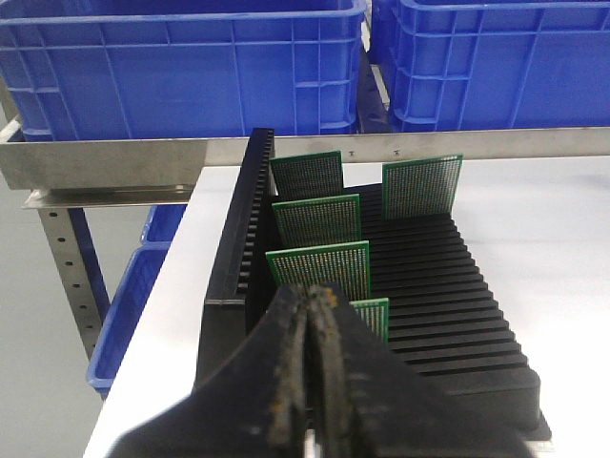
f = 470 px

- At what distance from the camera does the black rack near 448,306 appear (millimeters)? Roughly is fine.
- Roughly 312 mm.
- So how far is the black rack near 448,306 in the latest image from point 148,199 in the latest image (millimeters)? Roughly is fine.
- Roughly 439 mm.
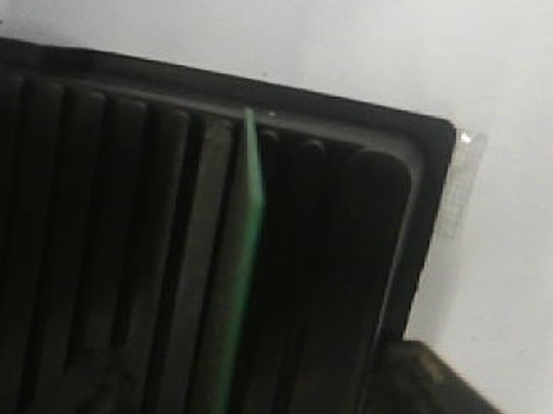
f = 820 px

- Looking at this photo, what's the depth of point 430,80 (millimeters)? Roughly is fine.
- Roughly 189 mm.
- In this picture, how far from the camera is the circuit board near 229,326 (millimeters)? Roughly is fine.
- Roughly 162 mm.
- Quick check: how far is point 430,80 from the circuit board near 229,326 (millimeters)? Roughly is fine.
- Roughly 74 mm.
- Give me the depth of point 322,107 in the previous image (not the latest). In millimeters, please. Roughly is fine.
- Roughly 560 mm.
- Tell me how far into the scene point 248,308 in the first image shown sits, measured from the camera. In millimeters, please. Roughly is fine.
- Roughly 236 mm.
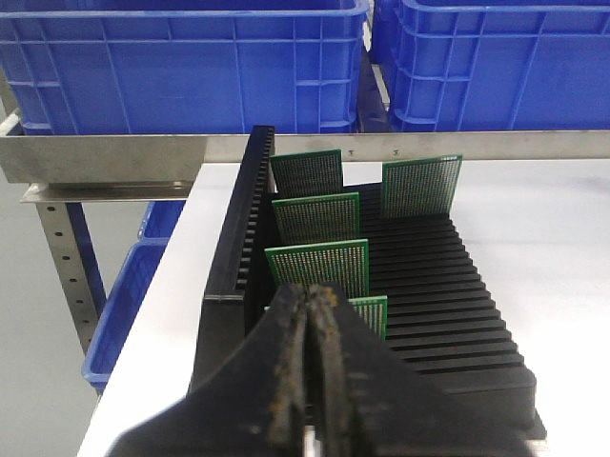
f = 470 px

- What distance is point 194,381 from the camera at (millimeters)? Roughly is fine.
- Roughly 237 mm.
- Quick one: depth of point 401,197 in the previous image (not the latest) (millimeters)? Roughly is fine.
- Roughly 158 mm.
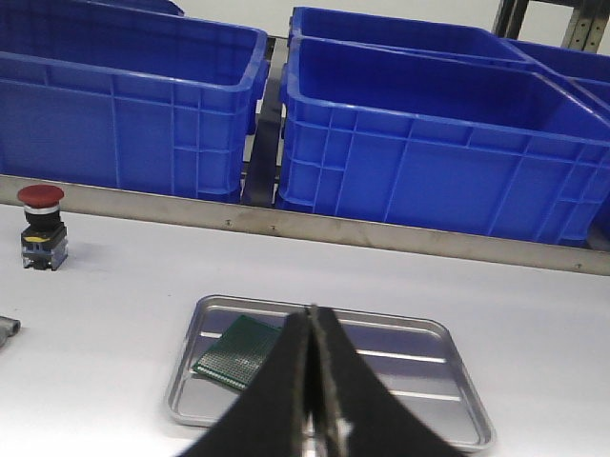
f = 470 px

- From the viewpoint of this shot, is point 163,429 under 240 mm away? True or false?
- False.
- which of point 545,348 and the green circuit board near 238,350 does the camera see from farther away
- Point 545,348.
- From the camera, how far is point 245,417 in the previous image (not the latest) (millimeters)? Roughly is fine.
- Roughly 61 mm.
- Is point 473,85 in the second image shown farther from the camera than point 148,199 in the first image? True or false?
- False.
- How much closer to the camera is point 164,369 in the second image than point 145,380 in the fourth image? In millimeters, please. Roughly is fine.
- 179 mm.
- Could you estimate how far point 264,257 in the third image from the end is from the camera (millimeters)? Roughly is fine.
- Roughly 165 mm.
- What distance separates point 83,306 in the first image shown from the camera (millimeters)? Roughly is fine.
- Roughly 867 mm.
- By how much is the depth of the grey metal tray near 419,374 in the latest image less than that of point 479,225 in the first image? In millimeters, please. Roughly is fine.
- 60 mm.
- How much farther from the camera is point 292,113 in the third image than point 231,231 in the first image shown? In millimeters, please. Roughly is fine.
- 276 mm.
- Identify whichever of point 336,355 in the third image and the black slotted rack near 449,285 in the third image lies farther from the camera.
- The black slotted rack near 449,285 in the third image.
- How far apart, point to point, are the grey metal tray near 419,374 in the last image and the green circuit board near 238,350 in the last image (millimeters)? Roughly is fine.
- Roughly 153 mm.
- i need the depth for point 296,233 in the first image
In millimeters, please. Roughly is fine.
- Roughly 342 mm.
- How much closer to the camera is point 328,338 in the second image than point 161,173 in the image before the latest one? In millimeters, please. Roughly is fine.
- 434 mm.
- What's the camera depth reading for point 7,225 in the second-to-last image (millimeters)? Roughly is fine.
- Roughly 1826 mm.
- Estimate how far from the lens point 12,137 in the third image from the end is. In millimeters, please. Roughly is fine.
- Roughly 173 mm.
